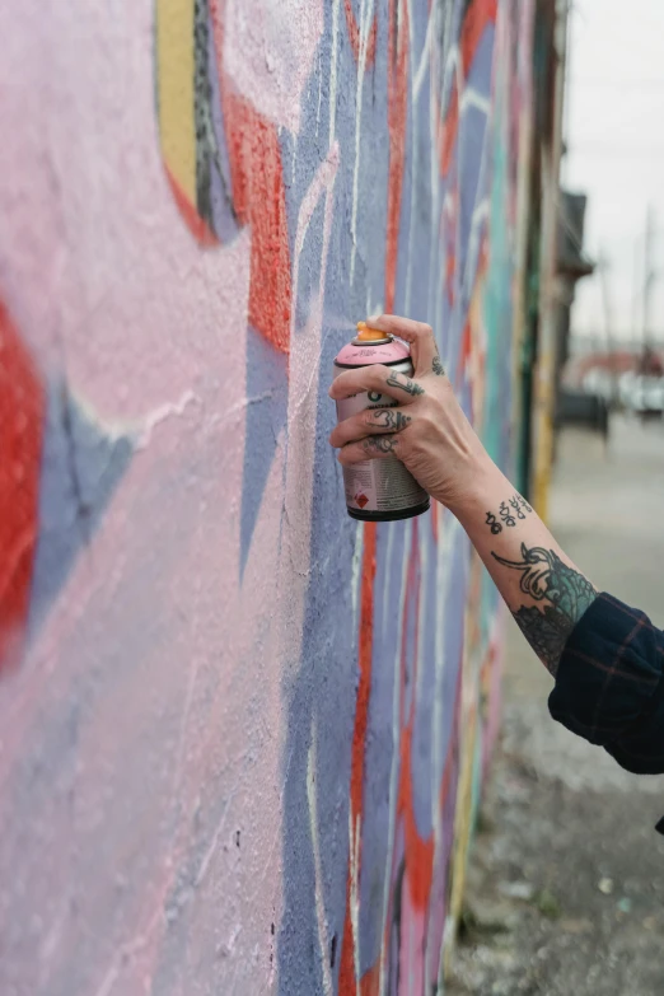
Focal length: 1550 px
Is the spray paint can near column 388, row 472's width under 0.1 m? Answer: Yes.
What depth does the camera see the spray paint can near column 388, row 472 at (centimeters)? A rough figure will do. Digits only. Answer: 139
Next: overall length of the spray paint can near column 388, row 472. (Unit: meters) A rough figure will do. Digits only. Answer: 0.18
